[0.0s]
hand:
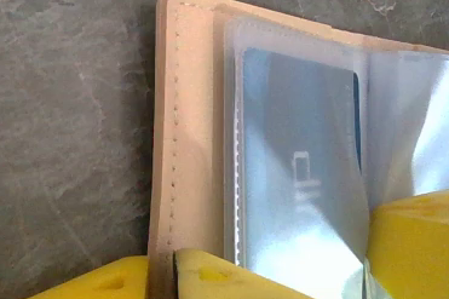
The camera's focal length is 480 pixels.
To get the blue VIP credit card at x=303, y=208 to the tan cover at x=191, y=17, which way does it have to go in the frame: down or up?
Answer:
up
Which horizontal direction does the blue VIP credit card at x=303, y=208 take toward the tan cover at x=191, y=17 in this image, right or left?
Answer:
left
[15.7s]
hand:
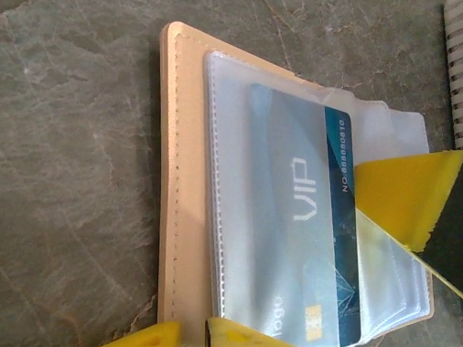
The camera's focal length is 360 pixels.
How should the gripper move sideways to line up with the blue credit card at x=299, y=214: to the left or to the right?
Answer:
right
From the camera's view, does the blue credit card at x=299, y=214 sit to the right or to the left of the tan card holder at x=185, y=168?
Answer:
right
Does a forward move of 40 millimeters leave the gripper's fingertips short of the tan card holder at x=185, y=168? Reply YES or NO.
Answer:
NO
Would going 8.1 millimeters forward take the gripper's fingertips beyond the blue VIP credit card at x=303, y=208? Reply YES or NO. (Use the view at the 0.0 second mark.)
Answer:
NO
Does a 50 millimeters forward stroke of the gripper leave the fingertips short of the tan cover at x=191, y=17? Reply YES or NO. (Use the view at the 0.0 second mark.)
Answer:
NO
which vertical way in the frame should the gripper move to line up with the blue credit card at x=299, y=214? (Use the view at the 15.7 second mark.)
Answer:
up
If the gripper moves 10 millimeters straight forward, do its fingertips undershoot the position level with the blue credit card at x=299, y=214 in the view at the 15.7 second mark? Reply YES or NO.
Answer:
YES
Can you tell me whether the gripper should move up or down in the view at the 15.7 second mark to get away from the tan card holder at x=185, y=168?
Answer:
down
